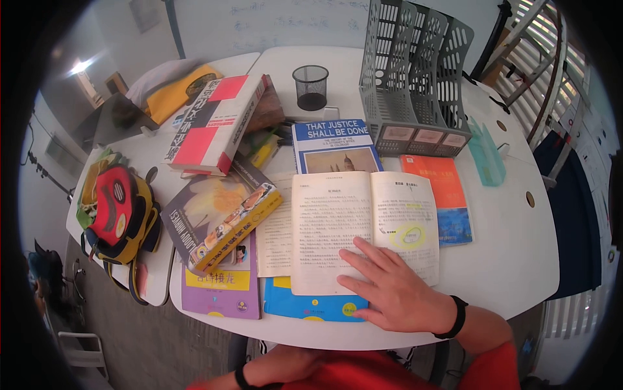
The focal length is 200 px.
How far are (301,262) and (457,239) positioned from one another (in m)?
0.314

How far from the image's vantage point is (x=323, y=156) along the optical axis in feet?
1.268

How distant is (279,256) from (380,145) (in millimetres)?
300

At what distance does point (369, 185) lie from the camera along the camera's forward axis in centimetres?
33.8

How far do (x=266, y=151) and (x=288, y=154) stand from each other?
0.172 ft

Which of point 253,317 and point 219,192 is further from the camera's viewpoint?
point 219,192

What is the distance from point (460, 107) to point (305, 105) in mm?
413

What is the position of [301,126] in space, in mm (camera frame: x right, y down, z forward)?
(-43, -163, 417)

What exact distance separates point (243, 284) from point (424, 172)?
43.5cm

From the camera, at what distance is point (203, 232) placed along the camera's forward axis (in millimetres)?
296

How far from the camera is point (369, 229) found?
31.9 centimetres

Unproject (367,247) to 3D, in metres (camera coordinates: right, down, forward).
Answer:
(0.071, 0.072, 0.296)

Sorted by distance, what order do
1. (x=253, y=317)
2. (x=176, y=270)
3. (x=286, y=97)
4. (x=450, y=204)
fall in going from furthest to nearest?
(x=286, y=97) → (x=450, y=204) → (x=176, y=270) → (x=253, y=317)

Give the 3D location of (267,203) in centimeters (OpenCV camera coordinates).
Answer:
(-9.2, 0.4, 33.7)

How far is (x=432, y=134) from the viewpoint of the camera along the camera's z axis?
0.358 metres

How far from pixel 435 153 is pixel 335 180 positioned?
10.87 inches

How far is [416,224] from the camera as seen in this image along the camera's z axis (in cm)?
31.7

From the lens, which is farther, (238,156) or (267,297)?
(238,156)

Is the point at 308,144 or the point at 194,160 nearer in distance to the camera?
the point at 194,160

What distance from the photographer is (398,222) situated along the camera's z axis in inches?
12.37

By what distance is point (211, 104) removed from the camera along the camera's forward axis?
1.232 feet

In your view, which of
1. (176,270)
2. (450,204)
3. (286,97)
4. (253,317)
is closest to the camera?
(253,317)

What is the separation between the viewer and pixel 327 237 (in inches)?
12.52
